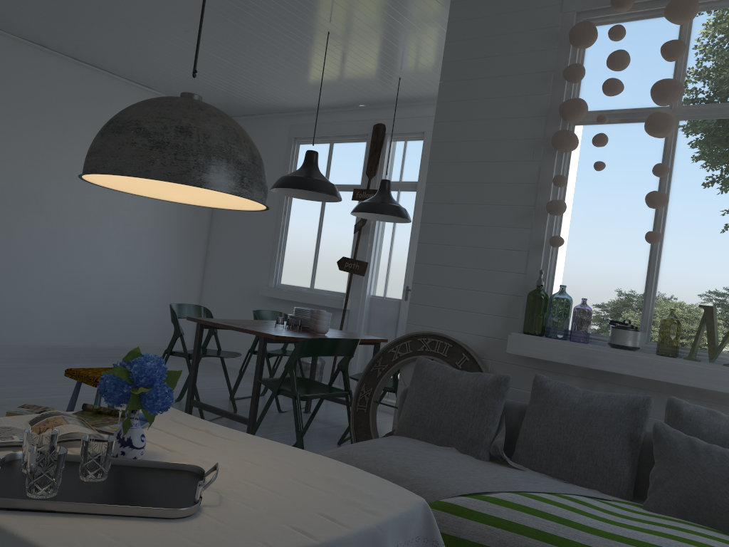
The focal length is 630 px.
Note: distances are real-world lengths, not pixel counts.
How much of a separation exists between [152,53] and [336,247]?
3.12 m

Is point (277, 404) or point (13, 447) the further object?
point (277, 404)

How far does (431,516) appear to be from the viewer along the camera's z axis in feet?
6.79

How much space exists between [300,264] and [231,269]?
1315 millimetres

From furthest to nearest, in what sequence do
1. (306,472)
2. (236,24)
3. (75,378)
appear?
(236,24) → (75,378) → (306,472)

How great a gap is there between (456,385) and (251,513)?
6.91 ft

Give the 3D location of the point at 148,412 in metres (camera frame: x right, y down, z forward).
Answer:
(-0.68, 0.40, 2.00)

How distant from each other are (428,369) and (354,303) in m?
4.04

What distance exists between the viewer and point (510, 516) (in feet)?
8.73

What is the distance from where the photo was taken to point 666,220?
145 inches

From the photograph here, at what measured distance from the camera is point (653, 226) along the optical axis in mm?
3724

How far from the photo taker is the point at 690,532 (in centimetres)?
259

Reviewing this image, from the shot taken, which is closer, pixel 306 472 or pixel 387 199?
pixel 306 472

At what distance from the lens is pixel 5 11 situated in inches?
253

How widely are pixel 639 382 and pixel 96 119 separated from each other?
282 inches

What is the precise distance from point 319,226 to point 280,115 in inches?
70.8

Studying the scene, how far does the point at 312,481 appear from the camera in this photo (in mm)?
2081

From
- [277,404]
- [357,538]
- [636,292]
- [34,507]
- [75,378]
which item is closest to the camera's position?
[34,507]

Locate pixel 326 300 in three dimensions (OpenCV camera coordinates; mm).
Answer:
(-478, 191, 7917)

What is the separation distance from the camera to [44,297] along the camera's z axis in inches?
304

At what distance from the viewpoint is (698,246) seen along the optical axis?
3.57 m

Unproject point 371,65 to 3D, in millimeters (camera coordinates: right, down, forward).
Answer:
(77, -2272, 6529)

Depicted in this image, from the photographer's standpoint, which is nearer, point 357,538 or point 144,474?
point 357,538
